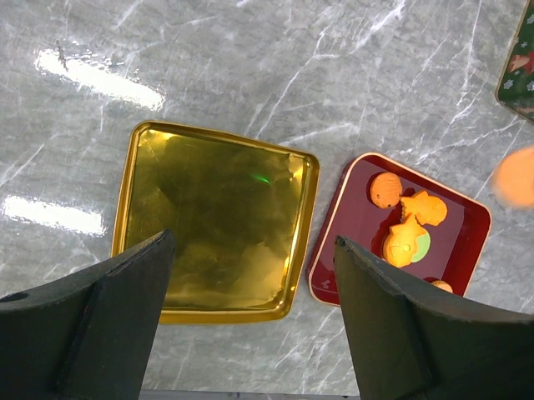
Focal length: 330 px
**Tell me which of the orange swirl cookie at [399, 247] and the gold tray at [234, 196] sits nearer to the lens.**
gold tray

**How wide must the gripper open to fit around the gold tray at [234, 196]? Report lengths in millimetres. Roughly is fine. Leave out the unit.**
181

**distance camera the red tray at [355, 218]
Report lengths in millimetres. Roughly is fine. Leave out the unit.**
361

